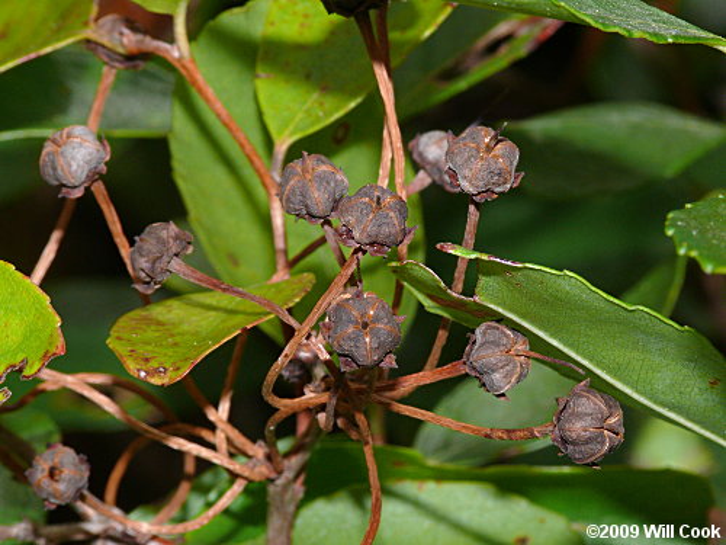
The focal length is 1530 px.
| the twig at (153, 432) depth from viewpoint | 14 cm |
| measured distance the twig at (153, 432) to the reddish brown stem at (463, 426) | 3 cm |
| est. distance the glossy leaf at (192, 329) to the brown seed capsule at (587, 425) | 3 cm |
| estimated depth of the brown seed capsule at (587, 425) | 12 cm |
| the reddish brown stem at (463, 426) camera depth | 12 cm |
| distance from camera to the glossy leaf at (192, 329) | 13 cm |
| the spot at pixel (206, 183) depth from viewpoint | 15 cm |
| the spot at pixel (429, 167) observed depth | 14 cm |
